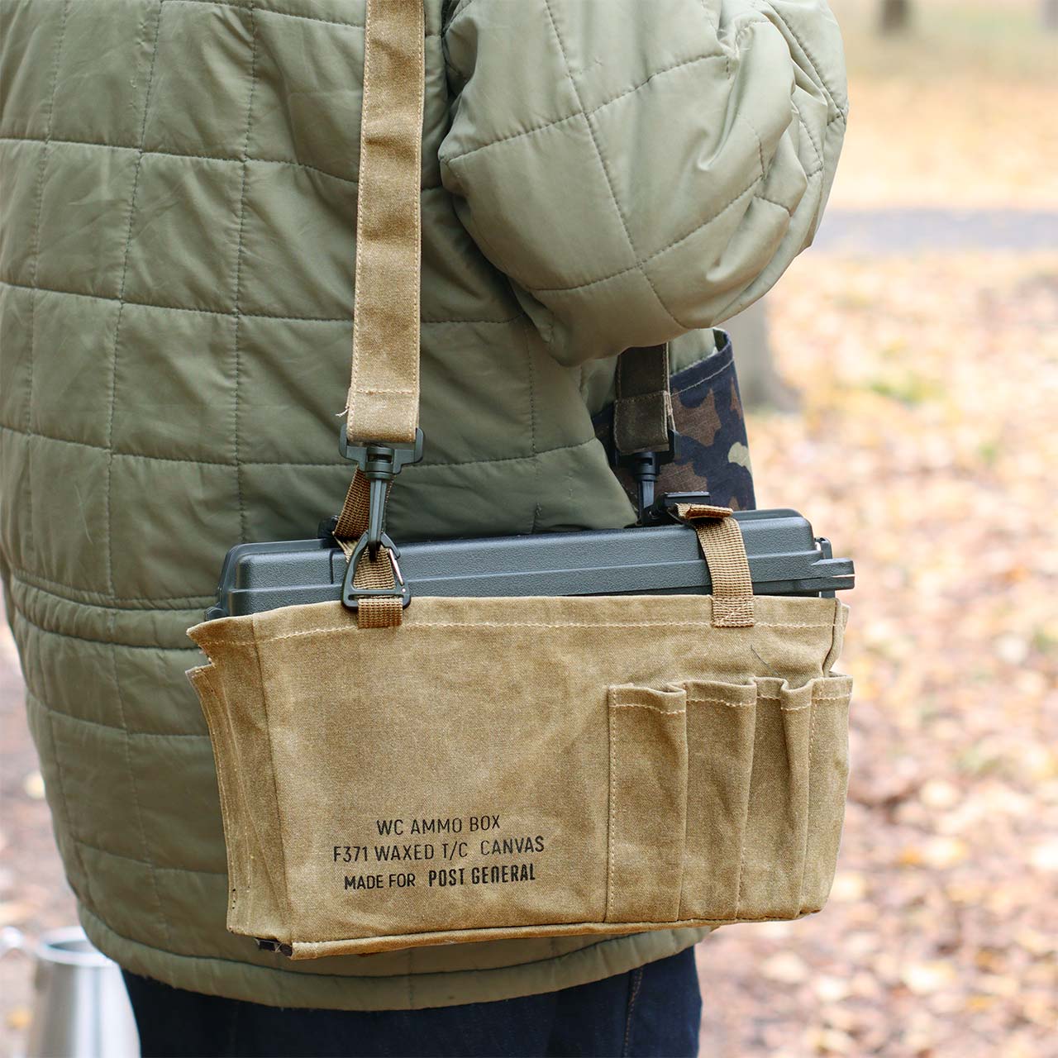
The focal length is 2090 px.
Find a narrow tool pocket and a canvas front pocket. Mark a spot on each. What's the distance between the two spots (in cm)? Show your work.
Narrow tool pocket: pixel (646, 804), depth ≈ 113.3 cm
Canvas front pocket: pixel (725, 799), depth ≈ 114.5 cm
Difference across the image ≈ 4.4 cm
Depth difference = 114.5 - 113.3 = 1.2 cm
Distance = sqrt(difference across the image^2 + depth difference^2) = sqrt(4.4^2 + 1.2^2) = 4.6 cm
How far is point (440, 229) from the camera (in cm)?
111.9
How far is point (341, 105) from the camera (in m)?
1.092
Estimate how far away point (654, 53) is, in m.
1.064
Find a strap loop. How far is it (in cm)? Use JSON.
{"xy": [722, 563], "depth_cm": 113.3}
